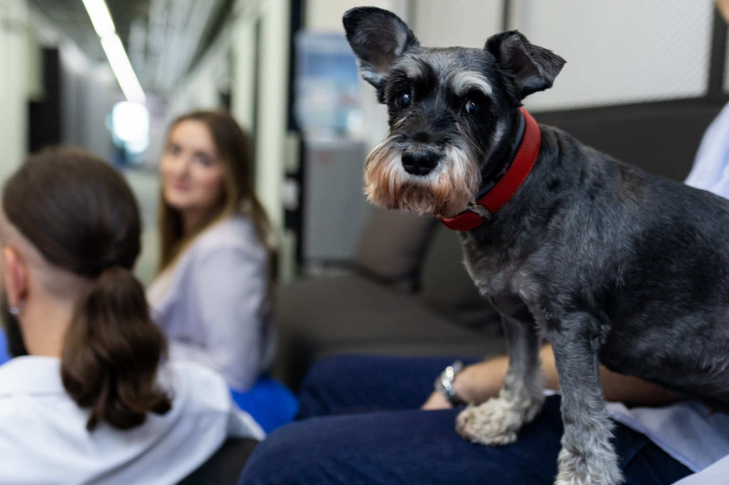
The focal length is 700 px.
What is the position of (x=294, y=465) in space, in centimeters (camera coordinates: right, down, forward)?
(-12, 40, 124)

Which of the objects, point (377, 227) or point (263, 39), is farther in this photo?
point (263, 39)

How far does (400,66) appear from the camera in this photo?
1.03m

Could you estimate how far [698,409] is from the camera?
123 cm

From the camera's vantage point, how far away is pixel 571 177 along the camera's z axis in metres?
1.05

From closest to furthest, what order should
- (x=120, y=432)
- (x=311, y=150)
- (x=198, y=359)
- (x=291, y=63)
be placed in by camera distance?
1. (x=120, y=432)
2. (x=198, y=359)
3. (x=311, y=150)
4. (x=291, y=63)

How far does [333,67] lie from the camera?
22.2 ft

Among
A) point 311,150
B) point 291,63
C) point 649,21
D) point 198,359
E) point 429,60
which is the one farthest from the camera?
point 291,63

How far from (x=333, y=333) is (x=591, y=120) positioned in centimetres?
130

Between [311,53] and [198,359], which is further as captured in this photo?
[311,53]

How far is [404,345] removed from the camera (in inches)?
103

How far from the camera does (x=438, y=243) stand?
3.39m

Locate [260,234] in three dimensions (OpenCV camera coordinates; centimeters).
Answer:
(-36, -3, 246)

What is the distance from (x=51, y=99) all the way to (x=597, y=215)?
43.8 ft

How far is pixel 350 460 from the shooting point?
4.00 ft

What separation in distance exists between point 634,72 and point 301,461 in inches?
92.0

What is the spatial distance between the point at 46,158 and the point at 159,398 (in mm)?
582

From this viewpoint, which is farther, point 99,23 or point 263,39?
point 99,23

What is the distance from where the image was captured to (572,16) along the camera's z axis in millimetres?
3335

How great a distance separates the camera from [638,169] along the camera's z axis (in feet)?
3.70

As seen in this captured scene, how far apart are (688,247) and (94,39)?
65.6 ft

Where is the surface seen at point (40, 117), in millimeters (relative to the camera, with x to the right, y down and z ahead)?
(-5652, -2186, 12425)

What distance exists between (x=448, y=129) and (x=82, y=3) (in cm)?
1450
